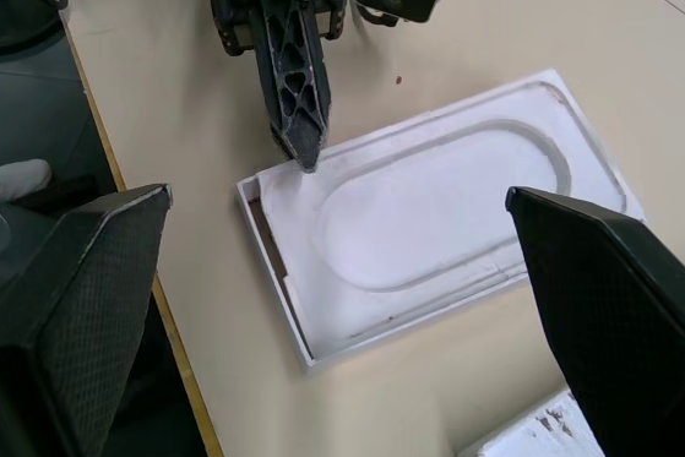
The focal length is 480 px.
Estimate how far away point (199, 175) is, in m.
0.266
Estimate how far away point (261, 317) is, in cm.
22.3
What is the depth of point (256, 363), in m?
0.212
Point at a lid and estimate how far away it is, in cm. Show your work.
Pixel: (398, 233)
Opposite edges: (413, 119), (480, 294)
Apparent size = √((480 - 413)² + (294 - 119)²) = 187 px
True size ≈ 9.6 cm
Distance = focal length · true size / apparent size = 480 · 9.6 / 187 = 24.6 cm
